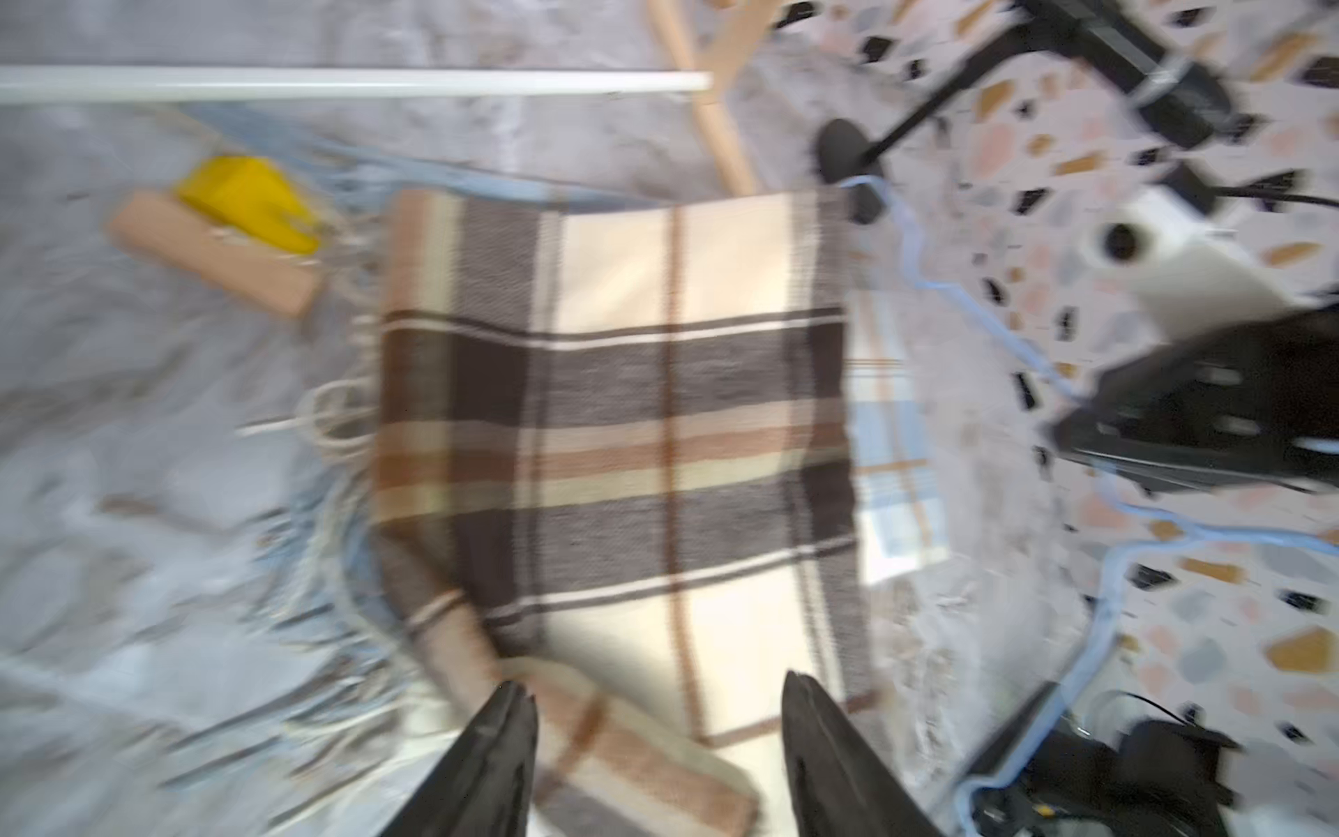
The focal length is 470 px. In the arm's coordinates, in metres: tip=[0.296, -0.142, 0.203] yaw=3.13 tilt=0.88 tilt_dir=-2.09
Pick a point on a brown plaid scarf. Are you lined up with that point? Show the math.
Brown plaid scarf: at (611, 495)
Where the gripper would land, going straight down: (496, 626)
Offset right in the picture ≈ 0.050 m
Offset up in the picture ≈ 0.061 m
Picture right, in the arm's axes = (cos(yaw), sin(yaw)) = (cos(3.13), sin(3.13)) = (-1.000, 0.012)
Picture up, in the arm's axes = (-sin(yaw), cos(yaw)) = (-0.012, -1.000)
Move = offset right × picture right + offset up × picture up = 0.050 × (-1.000, 0.012) + 0.061 × (-0.012, -1.000) = (-0.051, -0.060) m
Target = tip + move = (0.296, -0.142) + (-0.051, -0.060) = (0.245, -0.202) m
Distance to move = √((-0.051)² + (-0.060)²) = 0.079 m
Lined up (within 0.02 m)? 0.079 ≥ 0.02, so no
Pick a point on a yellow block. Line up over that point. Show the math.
Yellow block: at (234, 190)
Where the gripper would land, going straight down: (496, 626)
Offset right in the picture ≈ -0.130 m
Offset up in the picture ≈ 0.182 m
Picture right, in the arm's axes = (cos(yaw), sin(yaw)) = (cos(3.13), sin(3.13)) = (-1.000, 0.012)
Picture up, in the arm's axes = (-sin(yaw), cos(yaw)) = (-0.012, -1.000)
Move = offset right × picture right + offset up × picture up = -0.130 × (-1.000, 0.012) + 0.182 × (-0.012, -1.000) = (0.128, -0.184) m
Target = tip + move = (0.296, -0.142) + (0.128, -0.184) = (0.424, -0.326) m
Distance to move = √(0.128² + (-0.184)²) = 0.224 m
Lined up before the move (within 0.02 m)? 0.224 ≥ 0.02, so no
